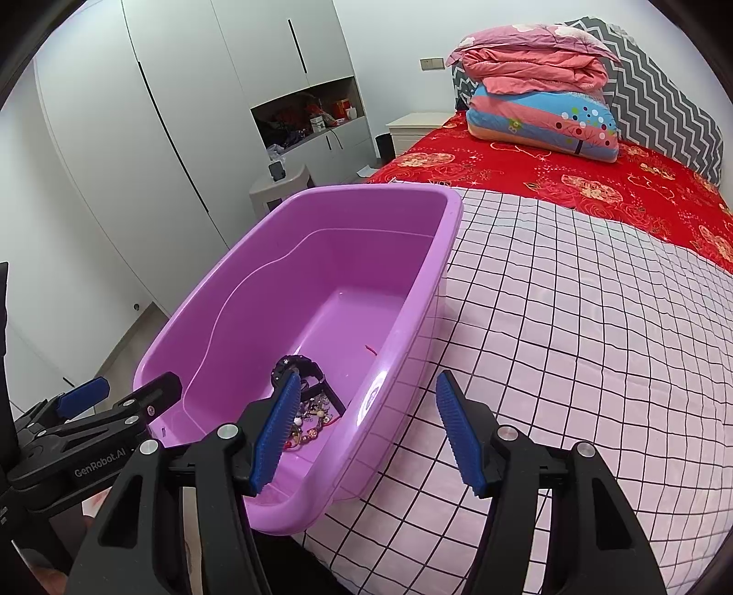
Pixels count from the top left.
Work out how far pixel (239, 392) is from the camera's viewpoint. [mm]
I'd estimate 341 mm.
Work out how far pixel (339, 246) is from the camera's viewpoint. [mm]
I'd estimate 423 mm.
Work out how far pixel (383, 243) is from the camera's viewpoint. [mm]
I'd estimate 384 mm.
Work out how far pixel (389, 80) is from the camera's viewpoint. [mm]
I'd estimate 1582 mm.
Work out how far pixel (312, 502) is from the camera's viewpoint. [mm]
I'd estimate 119 mm.
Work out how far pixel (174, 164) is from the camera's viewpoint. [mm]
I'd estimate 993 mm.
